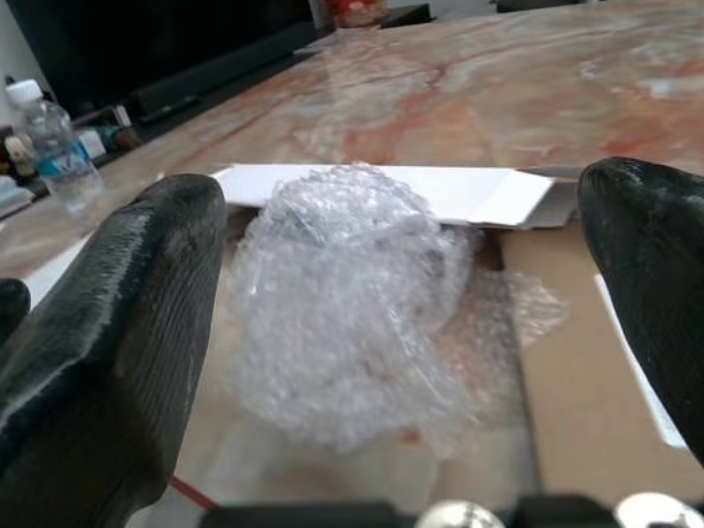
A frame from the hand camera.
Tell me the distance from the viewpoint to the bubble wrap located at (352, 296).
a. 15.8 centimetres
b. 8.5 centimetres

a

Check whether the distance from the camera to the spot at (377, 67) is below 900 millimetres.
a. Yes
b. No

a

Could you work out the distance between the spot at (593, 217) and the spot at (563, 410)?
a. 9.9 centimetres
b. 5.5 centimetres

a

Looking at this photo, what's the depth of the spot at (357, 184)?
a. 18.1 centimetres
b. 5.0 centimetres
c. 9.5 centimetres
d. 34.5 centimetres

a

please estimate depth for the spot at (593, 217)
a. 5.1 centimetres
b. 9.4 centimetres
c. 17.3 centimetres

b

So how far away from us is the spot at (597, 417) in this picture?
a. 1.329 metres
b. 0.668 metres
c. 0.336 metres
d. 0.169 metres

d

